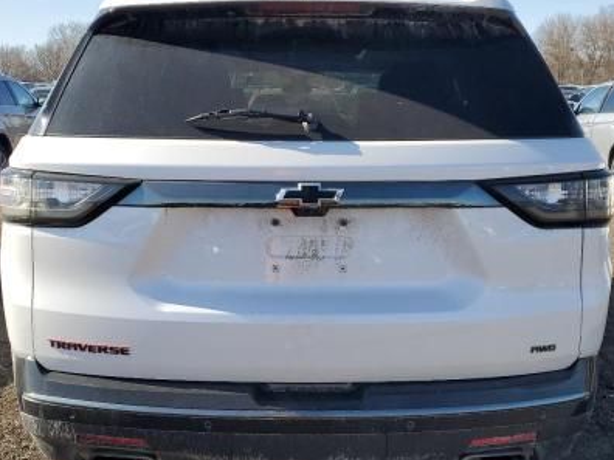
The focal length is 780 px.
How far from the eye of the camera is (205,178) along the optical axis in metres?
2.20

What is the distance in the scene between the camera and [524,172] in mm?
2268

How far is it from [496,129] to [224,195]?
854mm

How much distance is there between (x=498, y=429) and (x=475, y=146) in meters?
0.85

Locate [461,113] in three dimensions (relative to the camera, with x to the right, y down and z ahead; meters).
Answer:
(0.47, -0.36, 2.39)

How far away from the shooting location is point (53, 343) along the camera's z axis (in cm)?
233

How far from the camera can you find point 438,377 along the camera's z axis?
2.28 metres

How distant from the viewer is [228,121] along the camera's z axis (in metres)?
2.32

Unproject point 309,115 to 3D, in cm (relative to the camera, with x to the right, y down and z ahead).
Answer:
(1, -34, 234)

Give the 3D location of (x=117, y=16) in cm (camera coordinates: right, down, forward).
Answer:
(-63, -70, 259)

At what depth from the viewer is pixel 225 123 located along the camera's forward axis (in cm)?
232

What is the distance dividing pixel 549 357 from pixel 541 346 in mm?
54

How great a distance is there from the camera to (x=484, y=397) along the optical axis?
228 centimetres

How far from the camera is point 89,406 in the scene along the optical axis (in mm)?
2286

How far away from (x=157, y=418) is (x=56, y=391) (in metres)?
0.34

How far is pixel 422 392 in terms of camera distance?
2.28 meters

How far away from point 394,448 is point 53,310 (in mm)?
1099

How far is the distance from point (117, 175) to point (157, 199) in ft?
0.44
